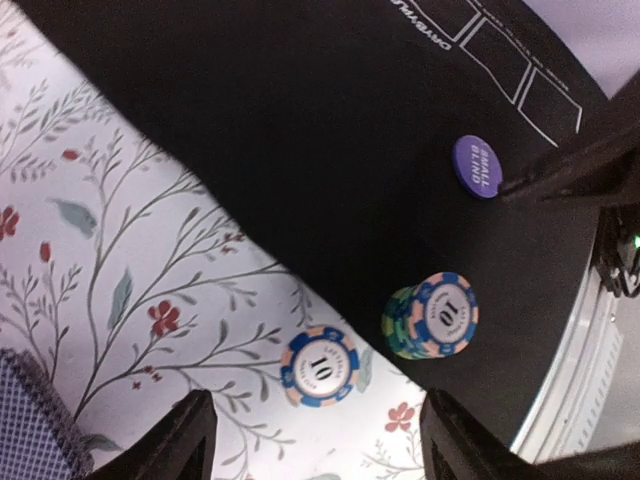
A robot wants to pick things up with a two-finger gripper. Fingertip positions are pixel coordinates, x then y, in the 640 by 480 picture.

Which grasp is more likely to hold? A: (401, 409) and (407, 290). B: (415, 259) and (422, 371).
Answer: B

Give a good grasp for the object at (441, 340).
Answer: [[418, 375], [421, 257]]

